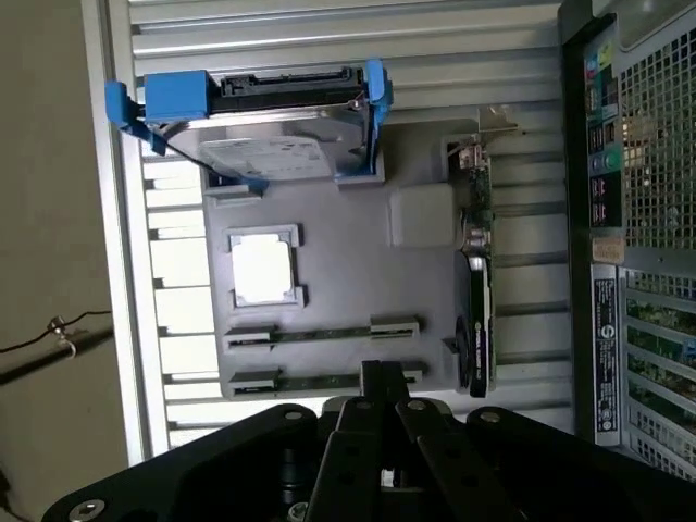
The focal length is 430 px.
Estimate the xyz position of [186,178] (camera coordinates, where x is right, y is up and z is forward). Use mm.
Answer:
(-129, 70, 341)

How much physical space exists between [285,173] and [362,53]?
120 mm

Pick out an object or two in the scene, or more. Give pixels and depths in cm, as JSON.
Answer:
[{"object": "square processor", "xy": [262, 269], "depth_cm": 32.2}, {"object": "grey holder", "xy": [348, 256], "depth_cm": 33.3}]

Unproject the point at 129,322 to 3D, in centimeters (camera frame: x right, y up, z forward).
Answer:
(-17.8, -4.6, 34.8)

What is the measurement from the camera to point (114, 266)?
1.129 feet

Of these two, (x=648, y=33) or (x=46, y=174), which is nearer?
(x=648, y=33)

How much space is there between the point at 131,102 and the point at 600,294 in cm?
32.9

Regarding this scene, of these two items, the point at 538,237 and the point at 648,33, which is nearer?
the point at 648,33

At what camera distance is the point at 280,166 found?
276mm

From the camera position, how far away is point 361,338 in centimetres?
32.4

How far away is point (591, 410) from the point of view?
12.94 inches

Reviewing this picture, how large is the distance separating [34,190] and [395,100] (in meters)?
1.27

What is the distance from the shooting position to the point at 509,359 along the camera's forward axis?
13.52 inches

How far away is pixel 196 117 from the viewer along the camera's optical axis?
0.582 ft

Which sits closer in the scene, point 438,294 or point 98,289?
point 438,294

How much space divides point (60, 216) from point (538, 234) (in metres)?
1.30

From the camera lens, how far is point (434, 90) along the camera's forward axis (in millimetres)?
332

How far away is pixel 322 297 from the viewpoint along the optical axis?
33.6 cm
